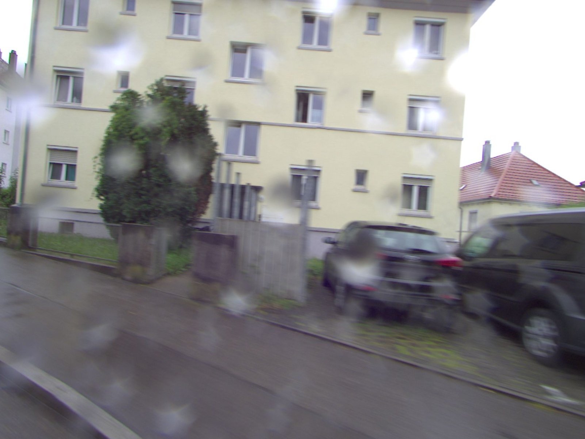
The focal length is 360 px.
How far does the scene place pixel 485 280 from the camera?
219 inches

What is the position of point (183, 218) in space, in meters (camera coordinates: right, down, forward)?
(-2.80, -0.01, 9.27)

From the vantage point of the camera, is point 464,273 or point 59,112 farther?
point 59,112

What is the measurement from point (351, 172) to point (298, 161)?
1947 millimetres

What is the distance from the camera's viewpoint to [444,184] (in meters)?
13.2

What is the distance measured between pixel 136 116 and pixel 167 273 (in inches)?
166

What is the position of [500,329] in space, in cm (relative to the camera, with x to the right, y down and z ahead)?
(329, 167, 569)

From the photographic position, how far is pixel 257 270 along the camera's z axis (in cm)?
580

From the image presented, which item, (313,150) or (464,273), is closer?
(464,273)

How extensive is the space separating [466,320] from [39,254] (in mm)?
8357

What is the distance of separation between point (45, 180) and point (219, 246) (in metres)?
11.3

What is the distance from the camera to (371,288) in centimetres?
492

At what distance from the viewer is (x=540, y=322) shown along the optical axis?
4.28m

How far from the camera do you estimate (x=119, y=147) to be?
352 inches

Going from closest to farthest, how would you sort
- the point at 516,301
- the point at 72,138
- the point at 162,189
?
1. the point at 516,301
2. the point at 162,189
3. the point at 72,138

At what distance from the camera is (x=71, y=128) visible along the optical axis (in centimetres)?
1316

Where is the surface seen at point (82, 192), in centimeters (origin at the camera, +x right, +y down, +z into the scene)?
(-768, -96, 1310)

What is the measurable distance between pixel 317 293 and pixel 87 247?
5.30 metres

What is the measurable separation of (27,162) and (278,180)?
917 centimetres

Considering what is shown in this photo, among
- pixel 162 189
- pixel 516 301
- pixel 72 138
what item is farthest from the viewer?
pixel 72 138

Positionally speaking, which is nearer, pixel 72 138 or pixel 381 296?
pixel 381 296

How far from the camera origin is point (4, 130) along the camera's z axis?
97.5 feet

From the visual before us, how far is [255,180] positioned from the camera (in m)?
13.1
